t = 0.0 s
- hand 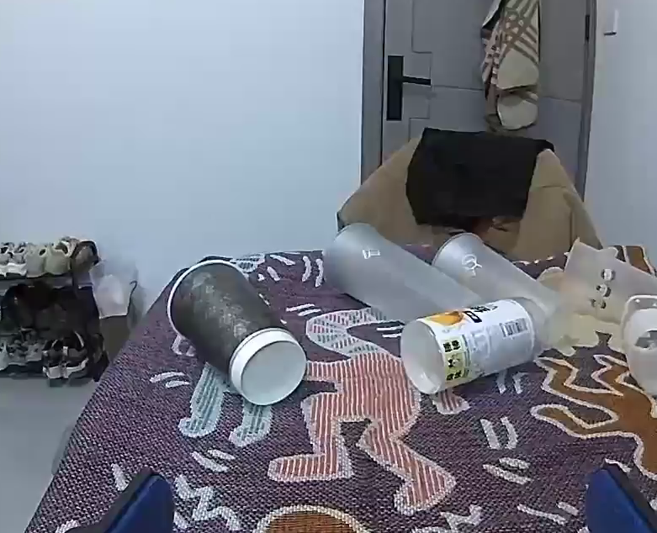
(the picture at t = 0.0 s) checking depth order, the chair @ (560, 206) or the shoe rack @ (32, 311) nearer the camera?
The chair.
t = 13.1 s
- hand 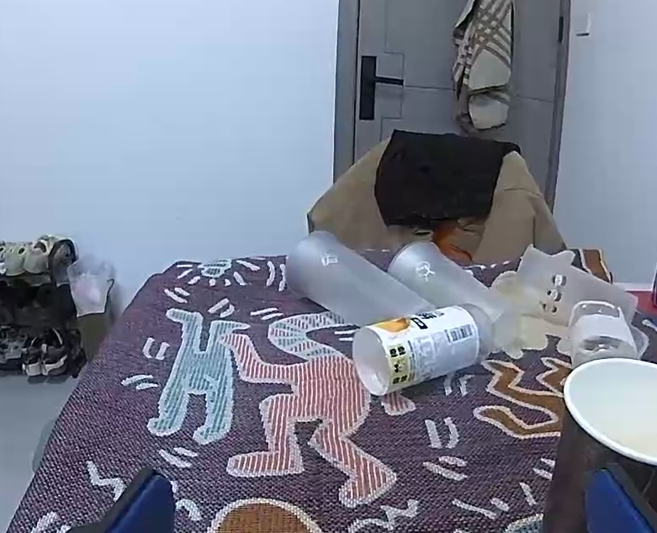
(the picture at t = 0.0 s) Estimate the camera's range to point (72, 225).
About 186.3 cm.
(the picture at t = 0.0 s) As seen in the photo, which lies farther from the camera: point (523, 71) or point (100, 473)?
Point (523, 71).
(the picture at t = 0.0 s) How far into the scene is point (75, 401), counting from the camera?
About 169.8 cm.
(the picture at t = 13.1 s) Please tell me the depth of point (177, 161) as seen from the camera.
About 183.5 cm.
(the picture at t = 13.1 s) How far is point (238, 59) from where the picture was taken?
About 173.7 cm.
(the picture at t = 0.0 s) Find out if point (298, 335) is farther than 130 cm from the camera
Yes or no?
No.
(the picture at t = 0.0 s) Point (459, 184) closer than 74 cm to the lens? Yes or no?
No.
